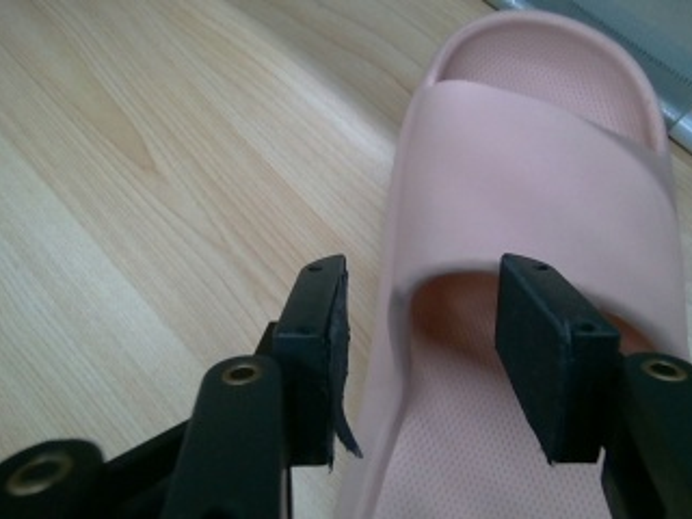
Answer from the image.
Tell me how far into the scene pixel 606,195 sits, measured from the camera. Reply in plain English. Its depth is about 12.0 centimetres.
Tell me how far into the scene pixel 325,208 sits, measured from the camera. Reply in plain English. Its depth is about 20.1 centimetres.
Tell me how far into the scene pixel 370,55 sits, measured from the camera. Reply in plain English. Its depth is about 21.9 centimetres.
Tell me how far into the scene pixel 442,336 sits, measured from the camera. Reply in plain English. Its depth is about 15.6 centimetres.
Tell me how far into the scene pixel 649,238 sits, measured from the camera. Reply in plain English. Its depth is about 11.7 centimetres.
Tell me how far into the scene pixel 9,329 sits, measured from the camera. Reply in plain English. Its depth is about 20.2 centimetres.
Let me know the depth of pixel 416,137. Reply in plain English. The depth is 15.1 centimetres.
